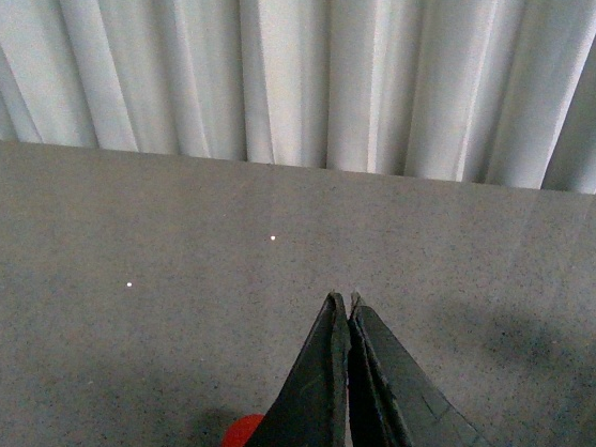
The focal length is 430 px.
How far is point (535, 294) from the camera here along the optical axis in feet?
1.479

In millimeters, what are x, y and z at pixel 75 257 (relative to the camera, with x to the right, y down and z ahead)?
(-264, 40, 509)

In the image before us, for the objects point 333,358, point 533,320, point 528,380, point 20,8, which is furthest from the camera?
point 20,8

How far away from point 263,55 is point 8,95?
17.46 inches

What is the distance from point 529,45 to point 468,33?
0.087 meters

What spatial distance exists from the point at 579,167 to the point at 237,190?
51.5 cm

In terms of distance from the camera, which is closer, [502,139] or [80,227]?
[80,227]

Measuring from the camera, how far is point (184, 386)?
0.357 m

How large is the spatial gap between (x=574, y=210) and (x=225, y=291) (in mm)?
509

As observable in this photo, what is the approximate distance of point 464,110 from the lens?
0.604 m

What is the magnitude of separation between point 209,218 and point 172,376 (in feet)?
0.846

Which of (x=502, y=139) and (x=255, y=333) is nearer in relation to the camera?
(x=255, y=333)

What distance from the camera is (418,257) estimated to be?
51.0cm

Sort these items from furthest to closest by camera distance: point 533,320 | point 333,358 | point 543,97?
point 543,97 > point 533,320 > point 333,358

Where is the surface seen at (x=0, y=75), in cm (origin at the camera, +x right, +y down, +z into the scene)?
(-47.2, -23.5, 67.5)

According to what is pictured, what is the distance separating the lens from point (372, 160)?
2.296ft

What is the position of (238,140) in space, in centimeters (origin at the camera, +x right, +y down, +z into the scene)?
(-10.1, -14.0, 71.9)

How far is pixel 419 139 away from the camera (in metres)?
0.654

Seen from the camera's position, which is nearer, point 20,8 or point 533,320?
point 533,320

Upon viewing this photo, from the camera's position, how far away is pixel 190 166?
729mm

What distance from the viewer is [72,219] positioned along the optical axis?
1.894 ft

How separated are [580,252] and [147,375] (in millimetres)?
508

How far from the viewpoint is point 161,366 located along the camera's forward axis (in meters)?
0.375
